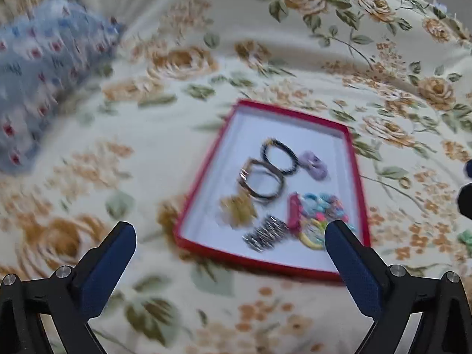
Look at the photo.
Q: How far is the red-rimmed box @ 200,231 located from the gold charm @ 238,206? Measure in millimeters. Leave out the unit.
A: 50
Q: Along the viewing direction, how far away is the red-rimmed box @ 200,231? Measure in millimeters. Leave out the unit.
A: 244
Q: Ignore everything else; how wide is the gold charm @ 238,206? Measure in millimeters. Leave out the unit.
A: 32
